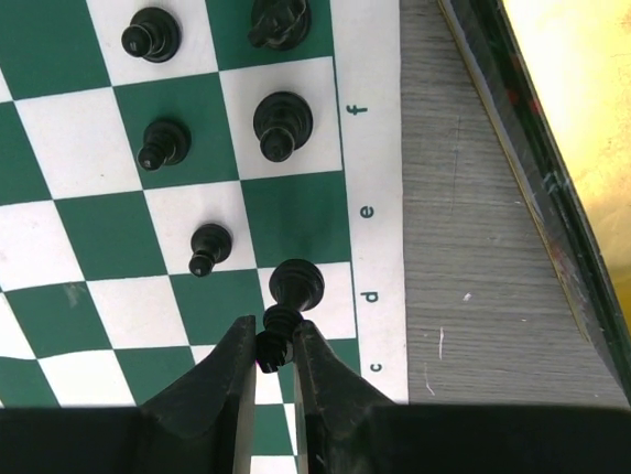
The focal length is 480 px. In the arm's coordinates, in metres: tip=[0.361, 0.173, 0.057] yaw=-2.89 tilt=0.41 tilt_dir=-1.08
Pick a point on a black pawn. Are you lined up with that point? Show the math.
Black pawn: pixel (150, 39)
Spot straight below the gripper: (272, 327)
Error right in the image ≈ -0.036 m
Error up in the image ≈ 0.081 m
Image right, in the arm's axes = (cos(yaw), sin(yaw)) = (cos(-2.89), sin(-2.89)) = (-0.969, -0.249)
Image up, in the arm's axes = (-sin(yaw), cos(yaw)) = (0.249, -0.969)
Move = error right × image right + error up × image up = -0.036 × (-0.969, -0.249) + 0.081 × (0.249, -0.969) = (0.055, -0.070) m
Goal = tip + move = (0.361, 0.173) + (0.055, -0.070) = (0.416, 0.103) m
Length of the move = √(0.055² + (-0.070)²) = 0.089 m
Lined up (within 0.02 m)? 0.089 ≥ 0.02, so no
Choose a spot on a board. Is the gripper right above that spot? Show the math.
Board: pixel (8, 250)
Spot straight below the gripper: (272, 327)
Error right in the image ≈ -0.114 m
Error up in the image ≈ 0.001 m
Image right, in the arm's axes = (cos(yaw), sin(yaw)) = (cos(-2.89), sin(-2.89)) = (-0.969, -0.249)
Image up, in the arm's axes = (-sin(yaw), cos(yaw)) = (0.249, -0.969)
Move = error right × image right + error up × image up = -0.114 × (-0.969, -0.249) + 0.001 × (0.249, -0.969) = (0.111, 0.027) m
Goal = tip + move = (0.361, 0.173) + (0.111, 0.027) = (0.472, 0.200) m
Length of the move = √(0.111² + 0.027²) = 0.114 m
Lined up (within 0.02 m)? 0.114 ≥ 0.02, so no
